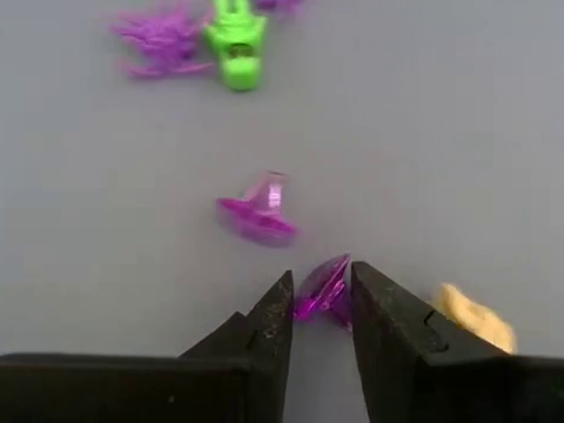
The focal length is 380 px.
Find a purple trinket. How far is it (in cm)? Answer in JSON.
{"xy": [250, 213], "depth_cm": 10.9}
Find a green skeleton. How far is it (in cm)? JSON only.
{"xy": [235, 29], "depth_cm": 12.2}
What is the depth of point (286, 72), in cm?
13.1
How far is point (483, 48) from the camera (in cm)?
14.5
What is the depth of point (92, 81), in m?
0.122
